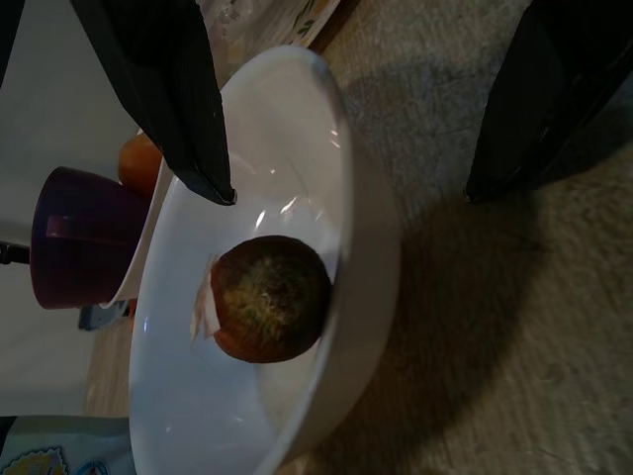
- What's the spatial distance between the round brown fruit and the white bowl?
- Roughly 0.102 metres
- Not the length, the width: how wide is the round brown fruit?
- Roughly 0.024 metres
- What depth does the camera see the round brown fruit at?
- Roughly 0.077 metres
